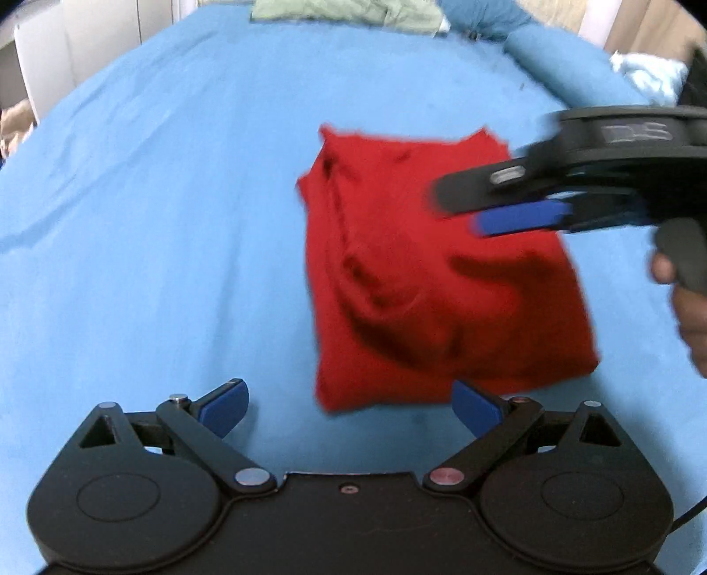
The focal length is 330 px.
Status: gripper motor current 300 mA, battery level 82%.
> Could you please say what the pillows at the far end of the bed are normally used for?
They are normally used to support the head while resting or sleeping.
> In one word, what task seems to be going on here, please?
Folding
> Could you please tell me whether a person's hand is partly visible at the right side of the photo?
Yes, it is.
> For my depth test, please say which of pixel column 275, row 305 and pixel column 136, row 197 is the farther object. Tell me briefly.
That's pixel column 136, row 197.
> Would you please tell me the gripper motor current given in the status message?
The gripper motor current is 300 mA.
